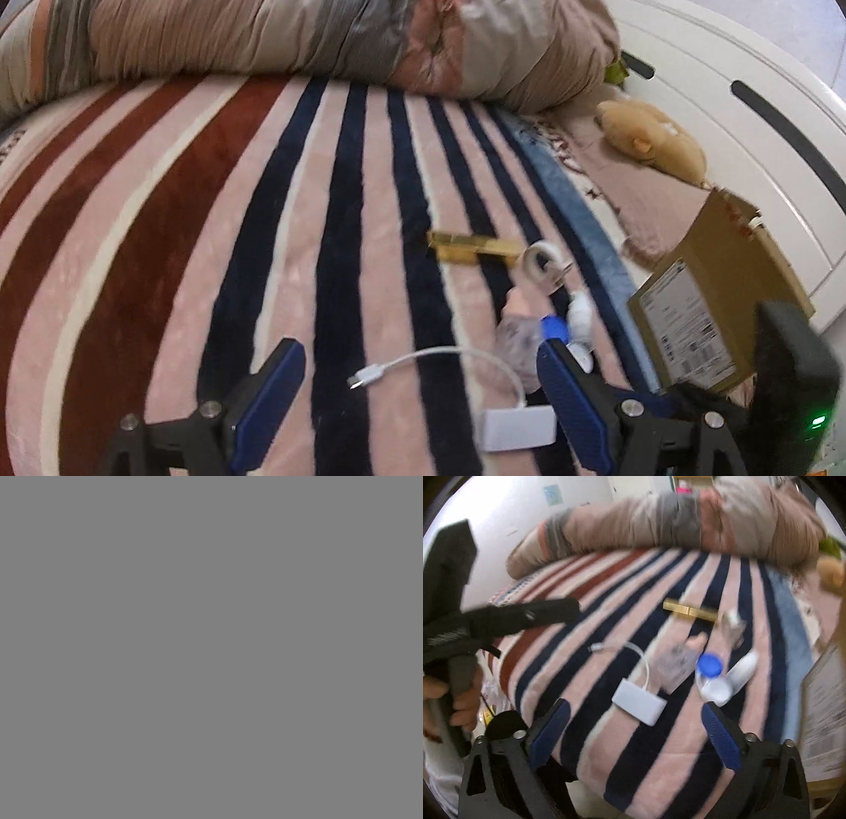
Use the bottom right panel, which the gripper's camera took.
1. Ignore everything else; how wide is the white adapter box @ (638, 705)? Tell me briefly.
Maybe 3.0 cm.
2. Report the depth value at the white adapter box @ (638, 705). Answer in a sentence.
Its depth is about 15.3 cm.
